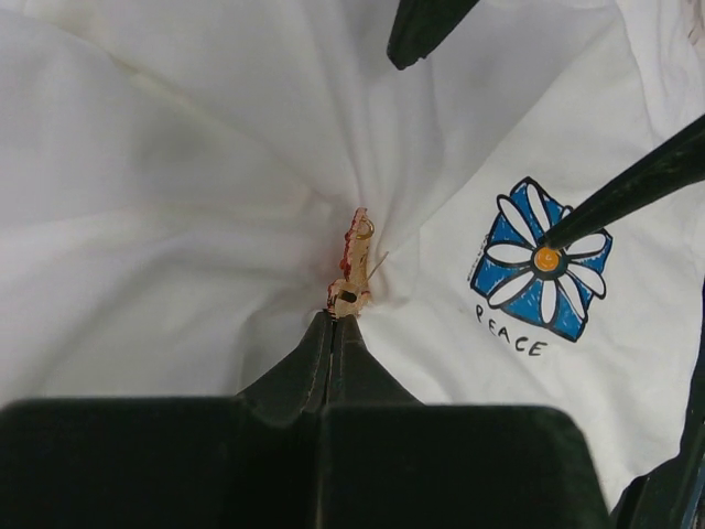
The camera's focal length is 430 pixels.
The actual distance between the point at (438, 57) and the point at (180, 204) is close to 131 mm.
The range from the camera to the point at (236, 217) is 160 mm.
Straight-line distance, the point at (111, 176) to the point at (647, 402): 297 mm.
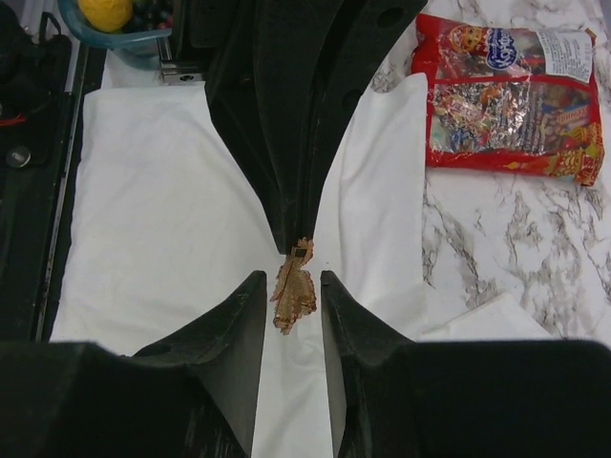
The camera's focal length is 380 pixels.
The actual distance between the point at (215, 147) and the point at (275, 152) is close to 356 mm.
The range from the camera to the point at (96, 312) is 421 mm.
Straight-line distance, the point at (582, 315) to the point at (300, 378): 323 mm.
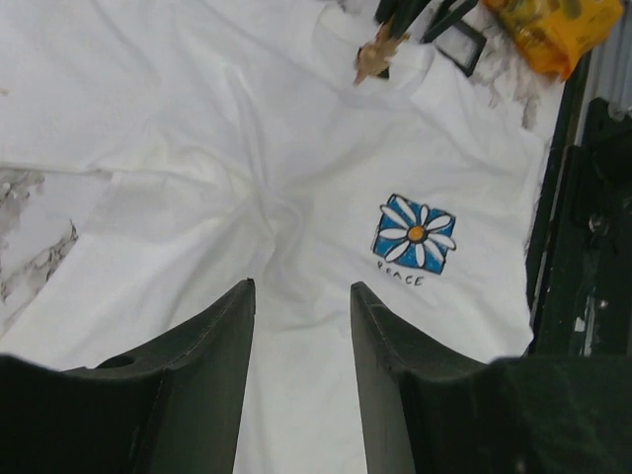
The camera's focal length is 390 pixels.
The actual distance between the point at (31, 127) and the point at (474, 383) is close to 379 mm.
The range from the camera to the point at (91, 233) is 303 mm.
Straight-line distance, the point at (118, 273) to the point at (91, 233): 38 mm.
